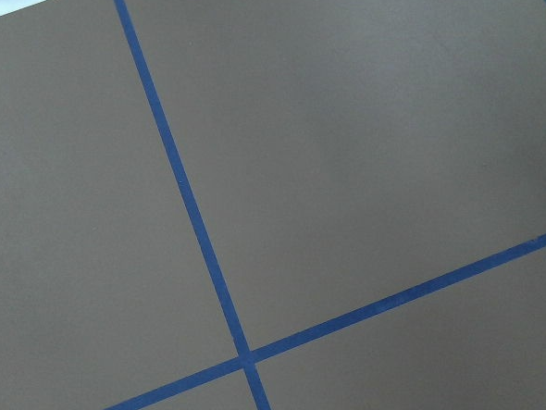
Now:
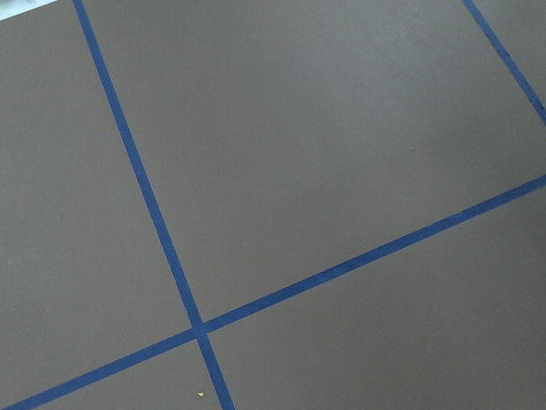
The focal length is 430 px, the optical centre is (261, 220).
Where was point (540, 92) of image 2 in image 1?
out of view
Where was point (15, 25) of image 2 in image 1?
[44, 9]
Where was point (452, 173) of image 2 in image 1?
[527, 194]
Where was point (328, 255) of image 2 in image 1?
[389, 282]
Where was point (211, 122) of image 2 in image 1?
[261, 127]
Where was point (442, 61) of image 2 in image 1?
[518, 66]
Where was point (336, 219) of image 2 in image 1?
[398, 241]
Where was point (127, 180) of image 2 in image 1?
[168, 189]
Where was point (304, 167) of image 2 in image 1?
[364, 182]
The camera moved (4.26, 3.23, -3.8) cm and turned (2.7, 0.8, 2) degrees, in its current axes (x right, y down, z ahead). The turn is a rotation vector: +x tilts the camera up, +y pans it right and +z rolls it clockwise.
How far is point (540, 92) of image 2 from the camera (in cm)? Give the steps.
Match in image 1: out of view, so can't triangulate
Depth by eye ~ 44.5 cm
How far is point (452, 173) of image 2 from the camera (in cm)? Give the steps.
Match in image 1: (527, 194)
Lens distortion: small
Corrected for the turn = (527, 194) rotated by (-2.7, -0.8, -2) degrees = (517, 205)
Parallax in x = 517 - 452 = 65 px
Pixels from centre = 517 - 261 = 256 px
Depth = (focal length * move right - pixels from centre * move ahead) / parallax = (430 * 4.26 - 256 * (-3.8)) / 65 = (1831.8 - (-972.8)) / 65 = 2804.6 / 65 = 43.1 cm
